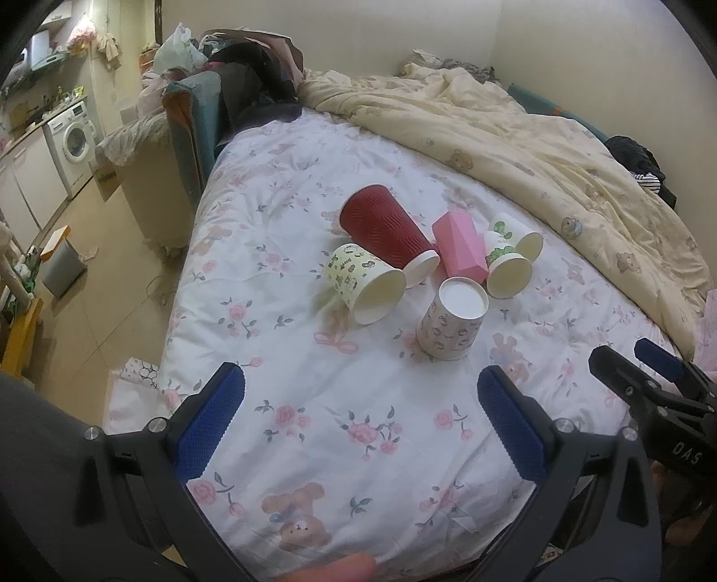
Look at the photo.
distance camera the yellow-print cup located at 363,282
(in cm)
Around 26.4 centimeters.

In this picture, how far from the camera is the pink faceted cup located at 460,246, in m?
About 0.340 meters from the camera.

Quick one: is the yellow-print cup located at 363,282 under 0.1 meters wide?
Yes

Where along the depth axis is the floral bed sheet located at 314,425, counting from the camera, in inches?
Depth: 8.7 inches.

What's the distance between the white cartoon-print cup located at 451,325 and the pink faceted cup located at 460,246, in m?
Roughly 0.131 meters in a straight line.

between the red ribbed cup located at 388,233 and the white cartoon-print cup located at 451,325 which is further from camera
The red ribbed cup sits farther back.

